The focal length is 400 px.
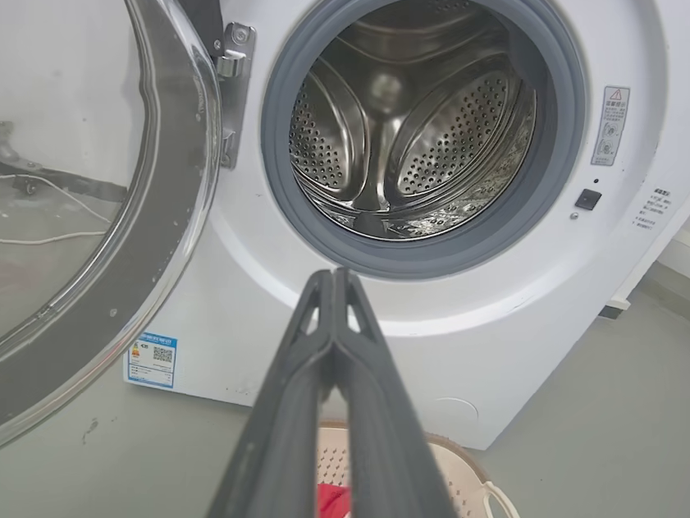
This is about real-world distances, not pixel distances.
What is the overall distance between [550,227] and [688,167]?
0.490ft

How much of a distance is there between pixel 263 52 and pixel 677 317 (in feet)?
5.622

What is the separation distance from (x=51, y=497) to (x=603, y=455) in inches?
37.23

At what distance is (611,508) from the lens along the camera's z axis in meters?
0.698

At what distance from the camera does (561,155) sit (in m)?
0.437

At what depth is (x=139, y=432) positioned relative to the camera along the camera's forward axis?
0.585 m

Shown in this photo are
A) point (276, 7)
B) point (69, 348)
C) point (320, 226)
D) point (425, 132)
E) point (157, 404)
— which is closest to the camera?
point (69, 348)

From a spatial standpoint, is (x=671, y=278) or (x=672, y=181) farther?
(x=671, y=278)

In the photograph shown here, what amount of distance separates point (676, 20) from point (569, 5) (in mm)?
98

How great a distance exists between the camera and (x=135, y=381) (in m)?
0.605

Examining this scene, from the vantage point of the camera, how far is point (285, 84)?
1.325 ft

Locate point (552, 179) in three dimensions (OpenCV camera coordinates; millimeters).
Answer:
(234, -90, 452)

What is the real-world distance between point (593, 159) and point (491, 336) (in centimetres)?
25.2

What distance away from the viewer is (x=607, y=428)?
866 millimetres

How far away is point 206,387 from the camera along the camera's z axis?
2.000ft

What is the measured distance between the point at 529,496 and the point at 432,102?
724 millimetres

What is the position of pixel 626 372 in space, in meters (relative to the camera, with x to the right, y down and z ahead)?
(0.749, 0.302, 1.059)

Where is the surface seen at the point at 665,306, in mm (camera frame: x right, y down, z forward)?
(1209, 180, 1492)

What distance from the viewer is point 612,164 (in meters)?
0.440

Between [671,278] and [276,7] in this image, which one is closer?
[276,7]

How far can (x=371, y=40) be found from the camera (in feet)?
2.316

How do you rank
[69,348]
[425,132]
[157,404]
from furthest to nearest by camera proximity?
[425,132] > [157,404] > [69,348]
